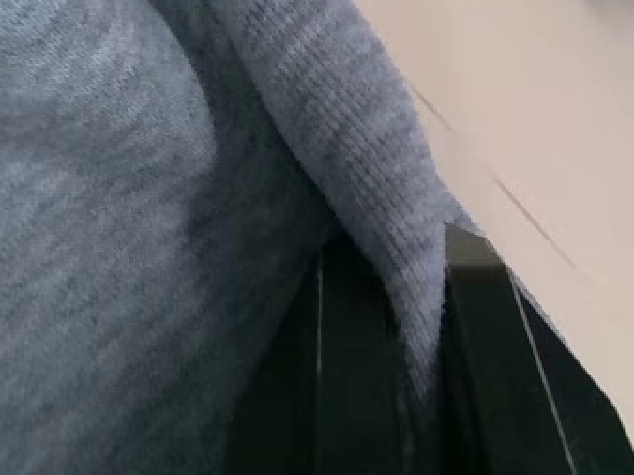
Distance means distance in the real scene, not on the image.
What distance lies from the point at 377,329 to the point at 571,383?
1.7 cm

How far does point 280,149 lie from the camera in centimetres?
8.9

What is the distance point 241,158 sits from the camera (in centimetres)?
8.8

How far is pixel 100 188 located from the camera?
3.16 inches

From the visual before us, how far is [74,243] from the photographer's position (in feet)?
0.26

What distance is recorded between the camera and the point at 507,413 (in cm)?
6.2

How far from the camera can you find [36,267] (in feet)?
0.25

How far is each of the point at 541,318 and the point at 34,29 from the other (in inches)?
2.27

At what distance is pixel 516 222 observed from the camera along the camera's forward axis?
7.63 inches

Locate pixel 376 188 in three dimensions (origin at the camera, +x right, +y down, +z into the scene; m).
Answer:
(0.006, -0.005, 0.078)

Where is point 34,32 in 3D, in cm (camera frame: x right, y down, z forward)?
(-2.9, -2.1, 7.4)

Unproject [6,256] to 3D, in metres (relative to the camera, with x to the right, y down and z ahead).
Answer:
(-0.031, 0.002, 0.075)

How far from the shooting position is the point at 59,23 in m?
0.08

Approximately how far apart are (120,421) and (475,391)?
0.04 m

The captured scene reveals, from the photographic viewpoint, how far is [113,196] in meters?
0.08

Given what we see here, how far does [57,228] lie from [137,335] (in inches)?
0.56
